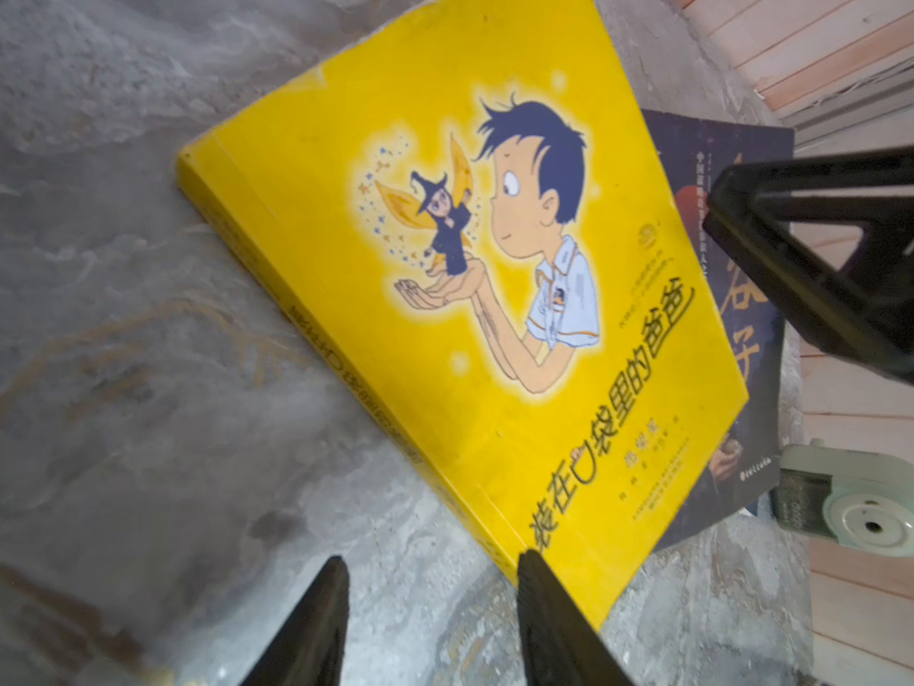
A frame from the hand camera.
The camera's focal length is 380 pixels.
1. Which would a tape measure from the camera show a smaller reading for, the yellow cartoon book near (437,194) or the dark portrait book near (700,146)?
The yellow cartoon book.
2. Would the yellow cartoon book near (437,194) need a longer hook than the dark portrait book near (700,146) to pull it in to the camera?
No.
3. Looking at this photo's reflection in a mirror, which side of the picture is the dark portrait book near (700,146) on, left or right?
Left.
